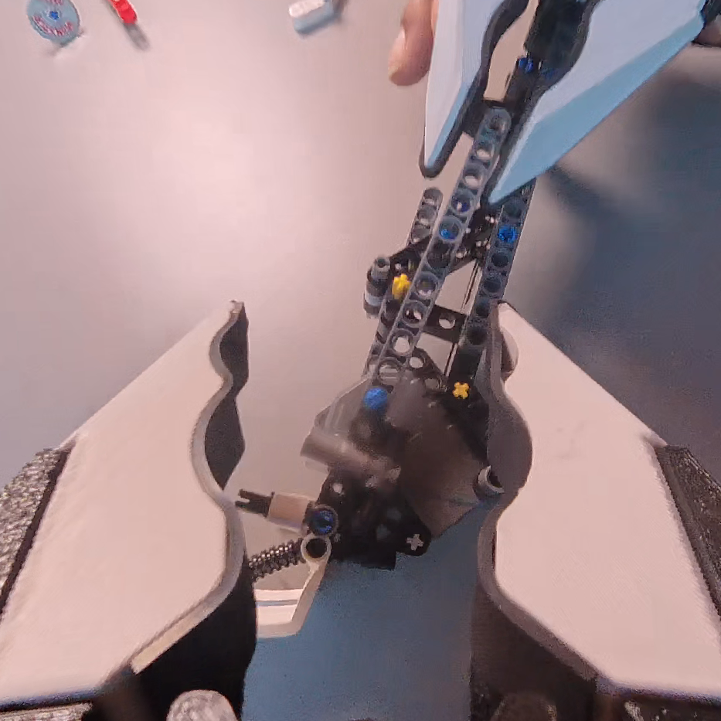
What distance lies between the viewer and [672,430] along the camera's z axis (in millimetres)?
206

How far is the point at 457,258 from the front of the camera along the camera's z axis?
0.572 feet

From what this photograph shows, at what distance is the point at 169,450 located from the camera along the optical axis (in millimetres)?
92

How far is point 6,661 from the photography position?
0.07 m

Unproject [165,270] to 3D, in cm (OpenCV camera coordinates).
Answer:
(-7.9, -3.6, 25.9)

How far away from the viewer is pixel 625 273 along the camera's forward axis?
0.23 m

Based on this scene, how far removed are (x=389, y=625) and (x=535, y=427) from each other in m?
0.12

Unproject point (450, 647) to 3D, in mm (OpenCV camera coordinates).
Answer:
(28, 87, 185)

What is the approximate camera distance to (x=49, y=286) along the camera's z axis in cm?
26.2

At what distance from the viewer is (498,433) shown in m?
0.11

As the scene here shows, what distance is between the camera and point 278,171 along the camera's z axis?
276 mm

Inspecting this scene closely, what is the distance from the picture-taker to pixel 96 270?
26.3 centimetres

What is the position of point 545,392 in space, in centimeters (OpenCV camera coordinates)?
(3.2, 0.6, 10.5)
